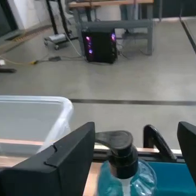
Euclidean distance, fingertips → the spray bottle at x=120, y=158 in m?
Distance is 0.063m.
